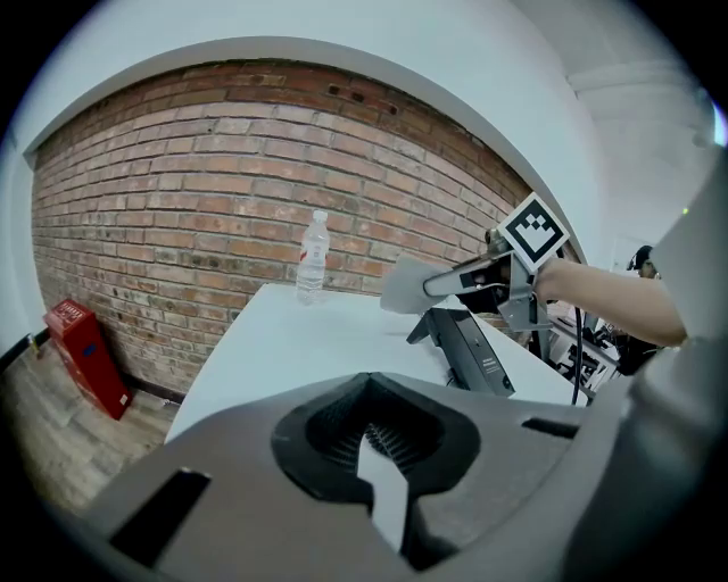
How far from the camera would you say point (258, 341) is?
0.847 ft

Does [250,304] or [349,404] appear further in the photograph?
[250,304]

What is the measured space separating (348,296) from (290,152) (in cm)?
46.7

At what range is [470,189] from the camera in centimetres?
56.0

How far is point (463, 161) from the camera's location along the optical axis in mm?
514

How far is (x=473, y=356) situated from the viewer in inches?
9.93

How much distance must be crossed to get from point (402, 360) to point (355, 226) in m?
0.399

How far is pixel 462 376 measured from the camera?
224 mm

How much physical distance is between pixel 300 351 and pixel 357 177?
48.6cm

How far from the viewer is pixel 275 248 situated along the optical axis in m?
0.469

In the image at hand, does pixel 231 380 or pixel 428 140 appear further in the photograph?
pixel 428 140

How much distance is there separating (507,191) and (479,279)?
2.632 ft

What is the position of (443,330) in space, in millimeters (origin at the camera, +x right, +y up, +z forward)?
(134, -70, 279)

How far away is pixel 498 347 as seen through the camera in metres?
0.417

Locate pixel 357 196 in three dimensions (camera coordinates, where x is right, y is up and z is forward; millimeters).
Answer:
(-23, 283, 479)

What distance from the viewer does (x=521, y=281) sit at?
154 mm

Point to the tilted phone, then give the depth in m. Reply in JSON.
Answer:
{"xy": [471, 350], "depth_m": 0.259}

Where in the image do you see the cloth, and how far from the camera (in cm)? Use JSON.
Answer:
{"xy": [406, 284], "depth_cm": 26.9}

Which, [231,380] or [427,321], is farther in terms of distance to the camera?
[427,321]
